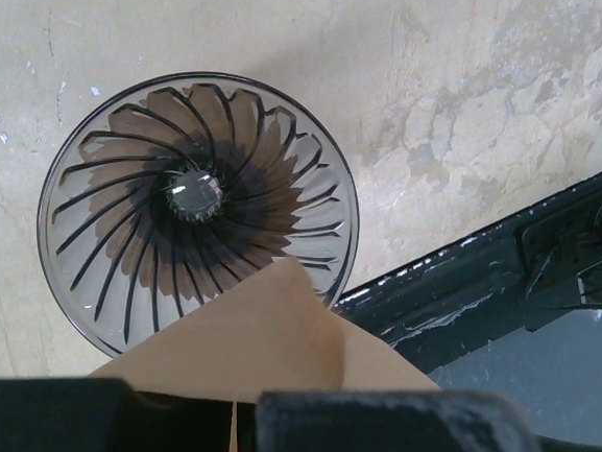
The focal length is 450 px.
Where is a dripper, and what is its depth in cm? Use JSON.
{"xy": [196, 204], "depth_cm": 21.8}
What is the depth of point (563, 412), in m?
0.48
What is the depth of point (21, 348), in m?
0.35
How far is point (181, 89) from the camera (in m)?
0.14
